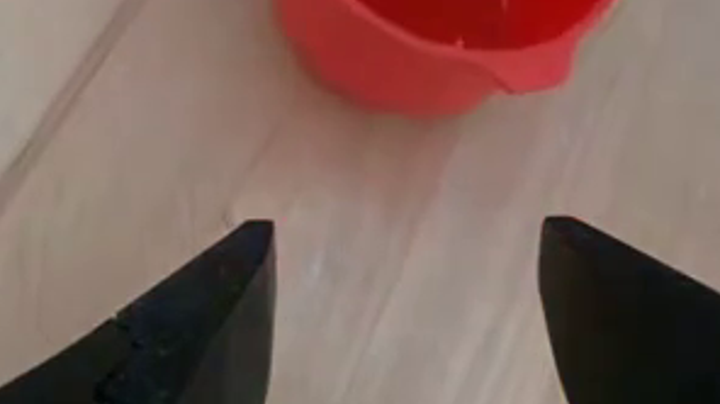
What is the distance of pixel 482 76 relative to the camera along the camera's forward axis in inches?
7.26

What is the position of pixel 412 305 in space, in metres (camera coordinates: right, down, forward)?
(0.013, 0.026, 0.206)

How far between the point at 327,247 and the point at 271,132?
33mm

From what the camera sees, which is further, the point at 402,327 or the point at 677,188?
the point at 677,188

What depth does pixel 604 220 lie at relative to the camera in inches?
8.93

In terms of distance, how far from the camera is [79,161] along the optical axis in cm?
19.2

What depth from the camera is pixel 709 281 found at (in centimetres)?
23.1

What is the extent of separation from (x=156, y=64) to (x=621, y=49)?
141mm

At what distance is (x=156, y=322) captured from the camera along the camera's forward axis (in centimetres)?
7.4

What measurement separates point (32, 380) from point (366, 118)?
0.521 feet

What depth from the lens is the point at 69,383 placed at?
63 millimetres

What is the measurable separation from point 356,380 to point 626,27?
138mm

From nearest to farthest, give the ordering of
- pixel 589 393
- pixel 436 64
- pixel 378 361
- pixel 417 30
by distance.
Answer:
1. pixel 589 393
2. pixel 436 64
3. pixel 378 361
4. pixel 417 30

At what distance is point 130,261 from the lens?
0.624 ft

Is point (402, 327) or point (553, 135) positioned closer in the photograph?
point (402, 327)

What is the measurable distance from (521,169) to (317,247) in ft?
0.21

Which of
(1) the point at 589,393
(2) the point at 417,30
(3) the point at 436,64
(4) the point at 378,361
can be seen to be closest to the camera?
(1) the point at 589,393

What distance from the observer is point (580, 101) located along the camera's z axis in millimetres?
235

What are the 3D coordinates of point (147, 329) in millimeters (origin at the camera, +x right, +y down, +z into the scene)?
(-19, 11, 72)

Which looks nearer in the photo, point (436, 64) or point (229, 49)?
point (436, 64)

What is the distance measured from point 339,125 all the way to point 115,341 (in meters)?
0.15

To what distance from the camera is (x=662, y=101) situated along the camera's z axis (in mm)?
242

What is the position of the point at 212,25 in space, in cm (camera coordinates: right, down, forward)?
(-4.0, -4.8, 21.0)
